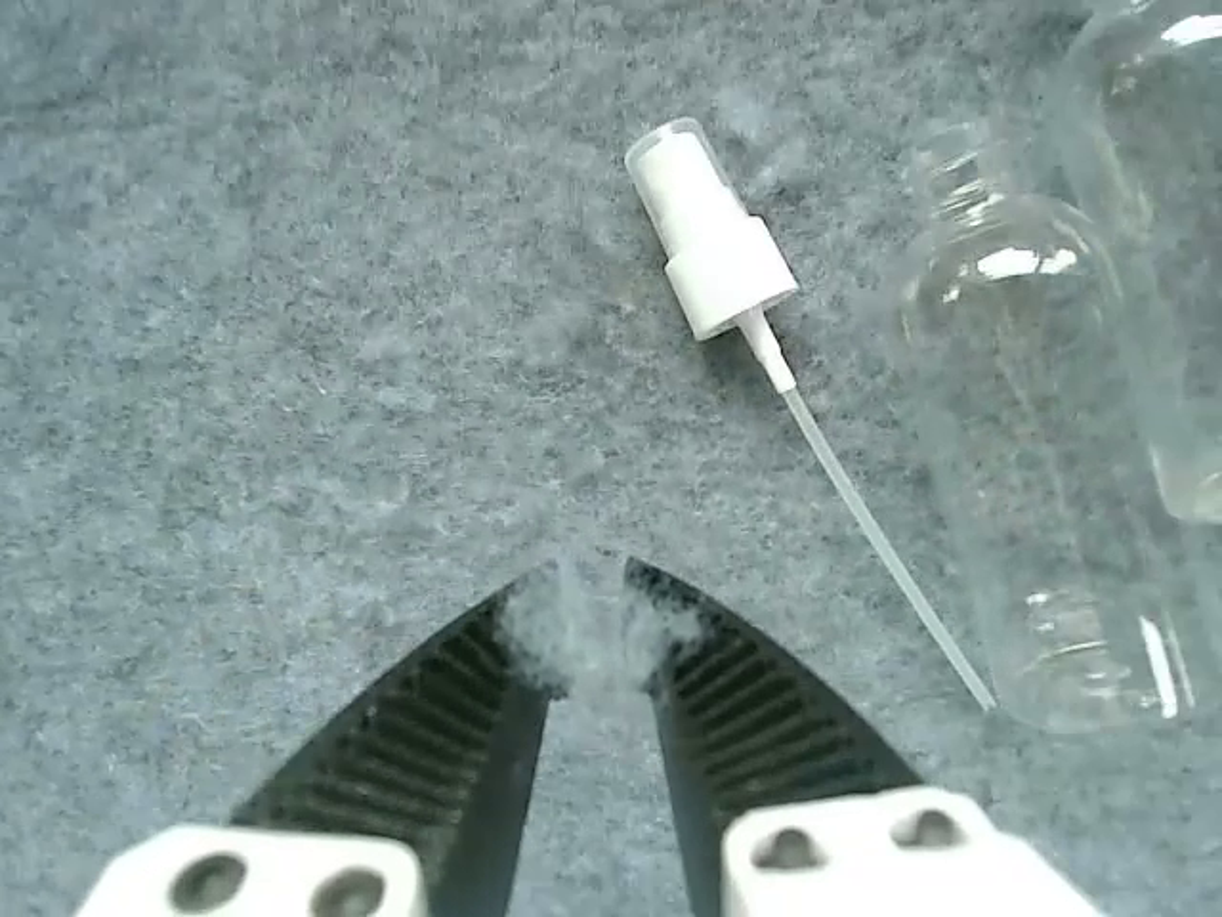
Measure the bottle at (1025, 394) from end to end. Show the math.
Physical span ≈ 13.5 cm
Edges: (943, 128), (1127, 723)
Span in the image = √((1127 − 943)² + (723 − 128)²) = 623 px
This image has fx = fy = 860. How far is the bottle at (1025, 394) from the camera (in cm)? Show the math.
Depth = focal length × physical span / span in the image = 860 × 13.5 / 623 = 18.6 cm
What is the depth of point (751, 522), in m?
0.193
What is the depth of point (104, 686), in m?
0.215
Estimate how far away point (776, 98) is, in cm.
18.4
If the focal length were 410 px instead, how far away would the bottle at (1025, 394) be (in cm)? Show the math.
Depth = focal length × physical span / span in the image = 410 × 13.5 / 623 = 8.9 cm
